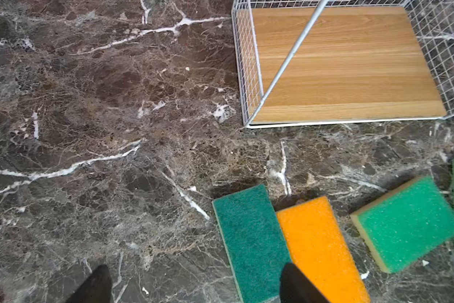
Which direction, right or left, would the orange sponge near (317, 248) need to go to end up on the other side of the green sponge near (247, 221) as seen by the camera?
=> Left
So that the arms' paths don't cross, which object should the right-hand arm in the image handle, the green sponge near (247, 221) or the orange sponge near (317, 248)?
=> The orange sponge
